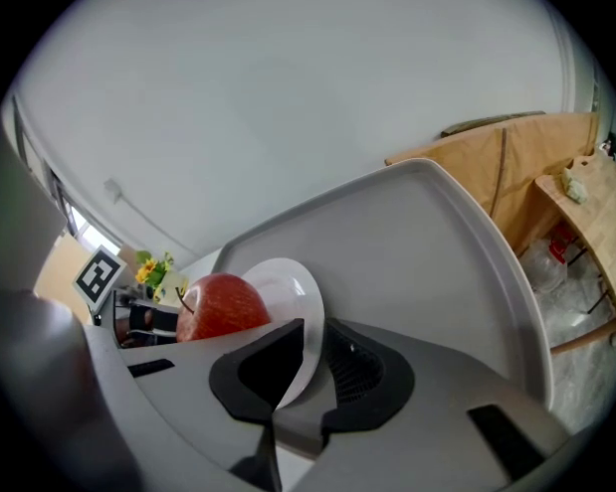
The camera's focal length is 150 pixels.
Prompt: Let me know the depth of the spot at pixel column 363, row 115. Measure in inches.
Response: 10.3 inches

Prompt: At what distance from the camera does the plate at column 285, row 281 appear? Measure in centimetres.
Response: 15.6 centimetres

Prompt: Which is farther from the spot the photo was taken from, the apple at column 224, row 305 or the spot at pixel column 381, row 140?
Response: the spot at pixel column 381, row 140

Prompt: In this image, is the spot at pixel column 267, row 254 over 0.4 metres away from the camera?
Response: no

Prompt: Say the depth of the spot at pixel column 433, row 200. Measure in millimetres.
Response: 119 millimetres

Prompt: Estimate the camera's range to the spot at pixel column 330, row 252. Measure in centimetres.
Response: 15.8 centimetres

